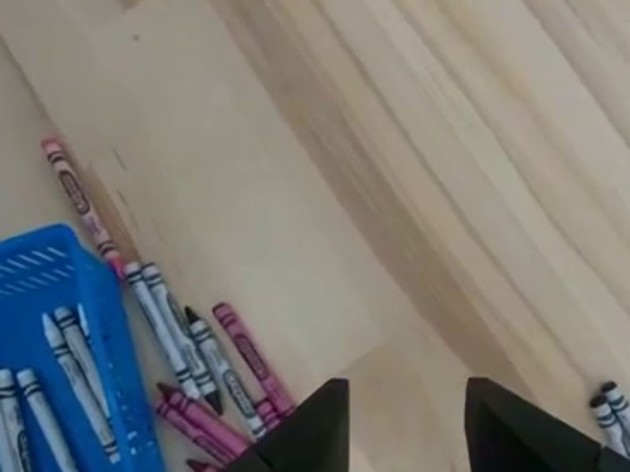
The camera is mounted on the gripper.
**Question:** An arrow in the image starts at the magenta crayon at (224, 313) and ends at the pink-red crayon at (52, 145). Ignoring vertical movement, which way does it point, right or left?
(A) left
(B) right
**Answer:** A

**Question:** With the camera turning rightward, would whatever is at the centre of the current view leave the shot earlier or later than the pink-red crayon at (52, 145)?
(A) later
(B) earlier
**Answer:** A

